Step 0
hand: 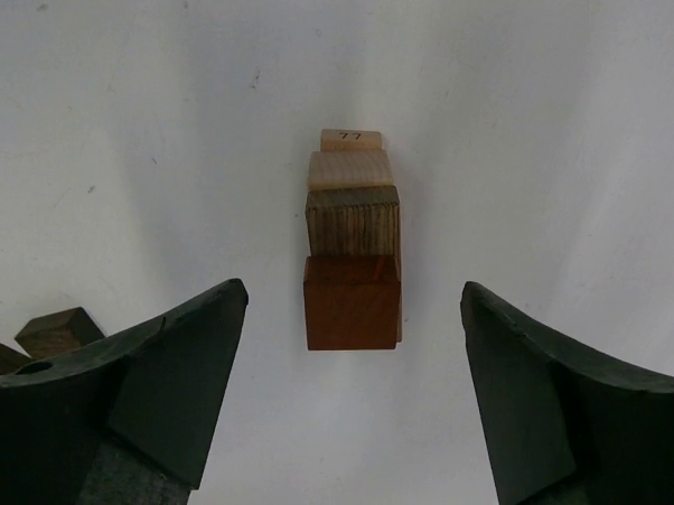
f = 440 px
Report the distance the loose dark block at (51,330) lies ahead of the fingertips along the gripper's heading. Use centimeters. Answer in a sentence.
Along where the gripper points, the separation between its tips and the loose dark block at (51,330) is 1.8 cm.

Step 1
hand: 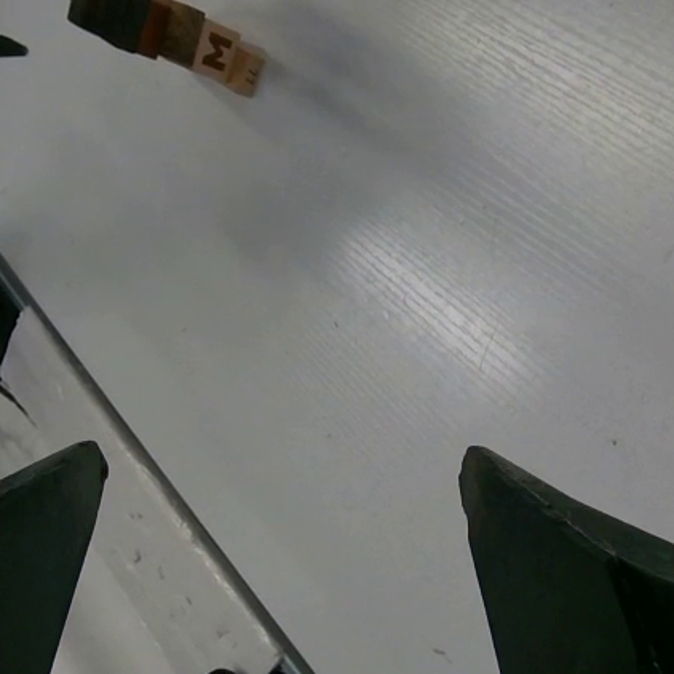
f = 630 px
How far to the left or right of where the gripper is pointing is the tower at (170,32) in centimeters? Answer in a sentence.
With respect to the gripper tips, the lateral displacement of the tower at (170,32) is 7.2 cm left.

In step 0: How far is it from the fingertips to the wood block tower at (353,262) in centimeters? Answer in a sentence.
The wood block tower at (353,262) sits 1.3 cm from the gripper's fingertips.

